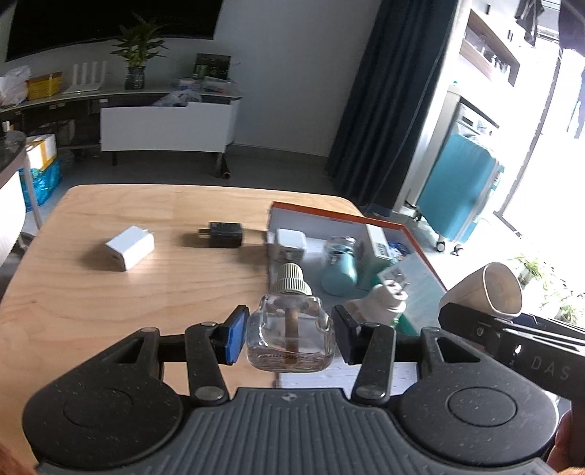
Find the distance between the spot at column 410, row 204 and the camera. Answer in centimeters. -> Approx. 175.4 centimeters.
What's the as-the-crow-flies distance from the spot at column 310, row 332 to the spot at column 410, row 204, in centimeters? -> Approx. 185.6 centimeters.
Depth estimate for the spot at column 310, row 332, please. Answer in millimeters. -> Approx. 122 millimeters.
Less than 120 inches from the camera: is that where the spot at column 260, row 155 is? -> Yes.
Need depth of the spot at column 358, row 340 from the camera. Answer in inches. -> Approx. 4.1 inches.
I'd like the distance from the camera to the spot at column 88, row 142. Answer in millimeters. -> Approx. 1025 millimeters.
